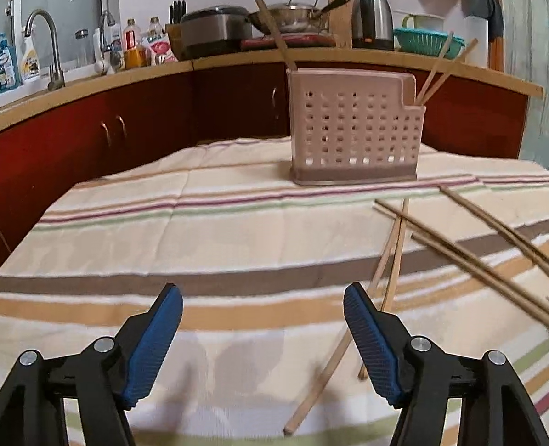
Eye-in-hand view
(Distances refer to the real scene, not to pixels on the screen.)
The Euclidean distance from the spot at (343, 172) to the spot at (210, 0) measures 1528 mm.
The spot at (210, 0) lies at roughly 1204 mm from the camera.
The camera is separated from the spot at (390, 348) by 74 mm.
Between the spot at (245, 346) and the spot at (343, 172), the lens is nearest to the spot at (245, 346).
